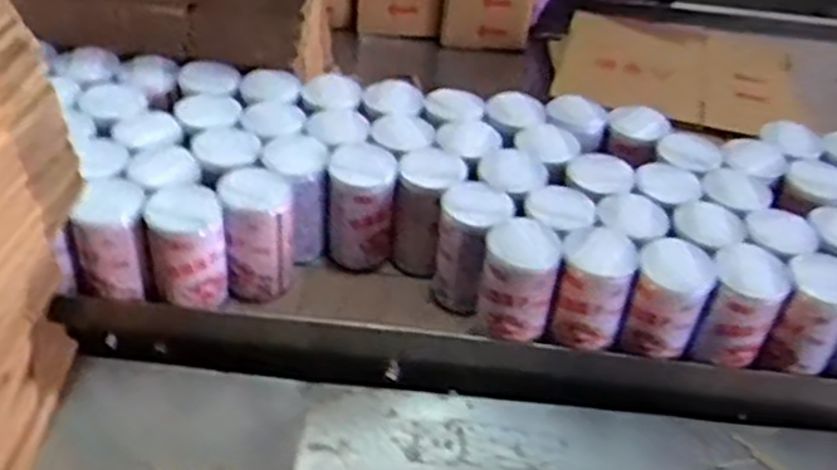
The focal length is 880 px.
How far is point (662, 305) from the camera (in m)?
0.76
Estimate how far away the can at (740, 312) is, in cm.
77.5
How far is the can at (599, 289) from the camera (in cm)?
79.0
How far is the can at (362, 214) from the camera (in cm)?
88.5
